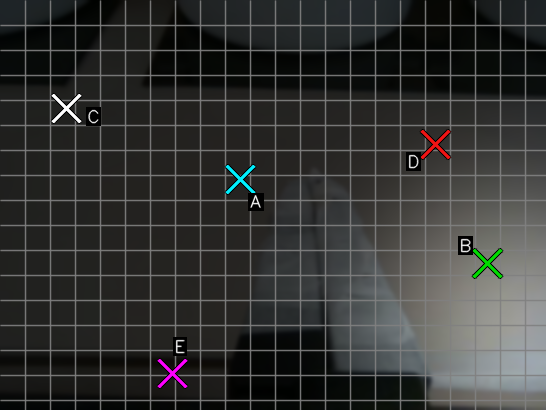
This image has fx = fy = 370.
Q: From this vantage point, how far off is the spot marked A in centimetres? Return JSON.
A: {"result_cm": 26.2}
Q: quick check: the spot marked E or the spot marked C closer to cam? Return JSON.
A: {"result": "spot marked E"}
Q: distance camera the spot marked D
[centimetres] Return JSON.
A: {"result_cm": 28.0}
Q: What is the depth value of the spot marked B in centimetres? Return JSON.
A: {"result_cm": 21.7}
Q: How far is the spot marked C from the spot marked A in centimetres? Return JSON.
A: {"result_cm": 17.4}
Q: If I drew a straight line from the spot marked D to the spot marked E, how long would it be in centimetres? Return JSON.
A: {"result_cm": 24.0}
